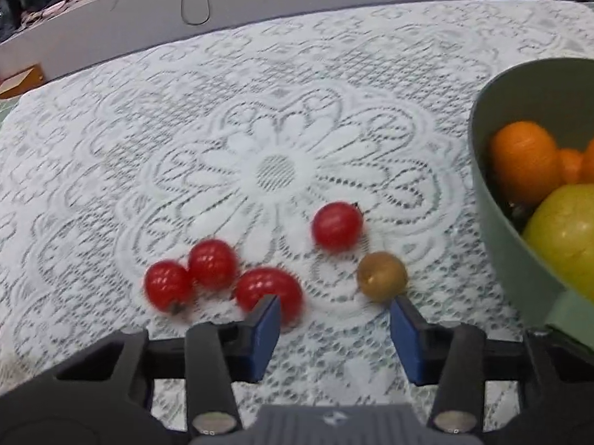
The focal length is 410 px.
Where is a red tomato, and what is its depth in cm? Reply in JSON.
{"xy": [337, 225], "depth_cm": 23.2}
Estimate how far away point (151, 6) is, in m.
1.471
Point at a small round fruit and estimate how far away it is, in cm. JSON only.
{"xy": [383, 277], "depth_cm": 20.4}
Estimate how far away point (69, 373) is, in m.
0.064
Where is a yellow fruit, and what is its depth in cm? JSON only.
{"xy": [581, 232], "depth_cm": 15.9}
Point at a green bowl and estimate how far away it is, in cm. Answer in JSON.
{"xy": [578, 99], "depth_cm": 22.7}
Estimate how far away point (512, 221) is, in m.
0.221
